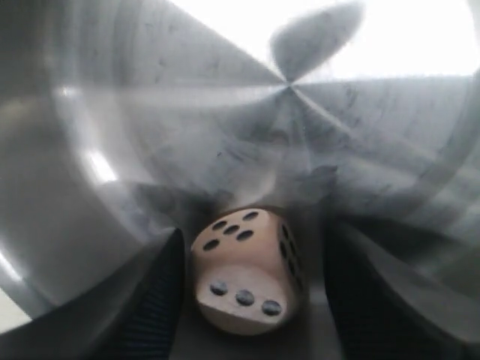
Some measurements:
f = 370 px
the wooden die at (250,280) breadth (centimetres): 3.3
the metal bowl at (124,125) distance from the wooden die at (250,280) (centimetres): 6.5
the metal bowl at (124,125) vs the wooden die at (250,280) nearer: wooden die
